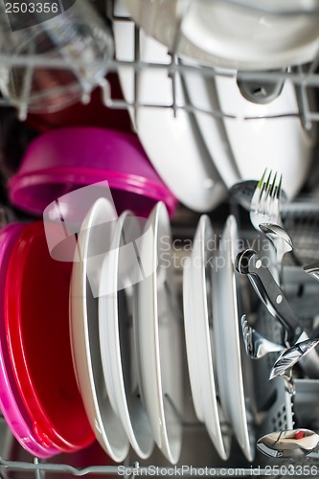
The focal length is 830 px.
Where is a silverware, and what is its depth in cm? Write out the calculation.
Pixel: (270, 214)
Edges: (264, 170), (280, 282)
Size in the image = √((280 − 264)² + (282 − 170)²) = 113 px
Real size ≈ 10.9 cm
Distance from the camera = focal length × real size ÷ size in the image = 830 × 10.9 ÷ 113 = 80.1 cm
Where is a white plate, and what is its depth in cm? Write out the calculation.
Pixel: (89, 330)
Edges: (95, 202), (114, 459)
Size in the image = √((114 − 95)² + (459 − 202)²) = 258 px
Real size ≈ 24.3 cm
Distance from the camera = focal length × real size ÷ size in the image = 830 × 24.3 ÷ 258 = 78.2 cm
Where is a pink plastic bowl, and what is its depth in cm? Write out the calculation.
Pixel: (87, 168)
Edges: (20, 166), (162, 181)
Size in the image = √((162 − 20)² + (181 − 166)²) = 143 px
Real size ≈ 15.3 cm
Distance from the camera = focal length × real size ÷ size in the image = 830 × 15.3 ÷ 143 = 88.8 cm
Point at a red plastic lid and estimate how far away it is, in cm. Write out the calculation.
Pixel: (43, 343)
Edges: (26, 228), (62, 450)
Size in the image = √((62 − 26)² + (450 − 228)²) = 225 px
Real size ≈ 22.4 cm
Distance from the camera = focal length × real size ÷ size in the image = 830 × 22.4 ÷ 225 = 82.6 cm
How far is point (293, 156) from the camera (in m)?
0.939
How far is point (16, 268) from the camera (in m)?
0.788
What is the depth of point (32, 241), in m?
0.827
